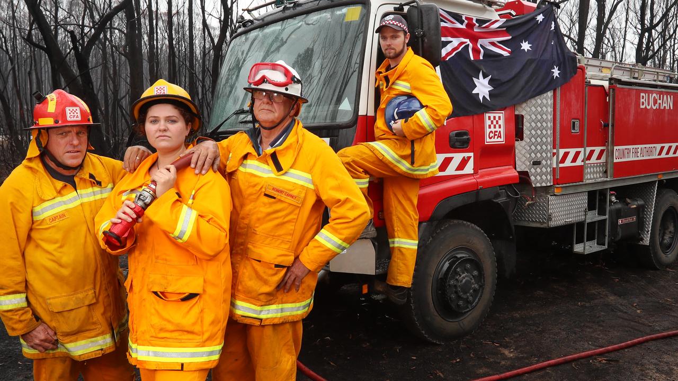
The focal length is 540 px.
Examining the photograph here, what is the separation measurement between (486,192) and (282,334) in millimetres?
2257

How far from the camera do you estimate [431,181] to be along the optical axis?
383cm

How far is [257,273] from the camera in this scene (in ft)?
7.93

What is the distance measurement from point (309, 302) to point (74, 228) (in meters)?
1.17

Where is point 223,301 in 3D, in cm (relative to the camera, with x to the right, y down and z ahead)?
(-48, 47, 224)

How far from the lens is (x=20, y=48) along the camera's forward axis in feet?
80.3

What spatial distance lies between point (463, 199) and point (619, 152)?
2.50 meters

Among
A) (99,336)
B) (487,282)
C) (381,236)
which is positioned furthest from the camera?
(487,282)

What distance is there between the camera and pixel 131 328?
226 centimetres

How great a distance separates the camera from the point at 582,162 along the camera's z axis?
5059mm

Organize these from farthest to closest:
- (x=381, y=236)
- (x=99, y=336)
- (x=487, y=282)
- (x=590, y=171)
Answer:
(x=590, y=171), (x=487, y=282), (x=381, y=236), (x=99, y=336)

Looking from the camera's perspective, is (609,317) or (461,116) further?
(609,317)

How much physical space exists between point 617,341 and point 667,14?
18.9m

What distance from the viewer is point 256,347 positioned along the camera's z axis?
8.18 feet

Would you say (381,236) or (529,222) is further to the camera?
(529,222)

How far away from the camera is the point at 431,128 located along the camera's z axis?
3314mm

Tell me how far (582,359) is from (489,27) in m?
2.61

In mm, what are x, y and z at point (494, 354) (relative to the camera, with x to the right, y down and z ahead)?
(1173, 1237, 4039)

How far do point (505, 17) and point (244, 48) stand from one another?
2185 millimetres

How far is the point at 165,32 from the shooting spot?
1845cm

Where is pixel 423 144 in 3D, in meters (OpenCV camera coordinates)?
(0.54, -0.29, 3.44)

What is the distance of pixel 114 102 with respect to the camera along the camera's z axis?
14.2 meters

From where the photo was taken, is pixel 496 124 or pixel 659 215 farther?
pixel 659 215
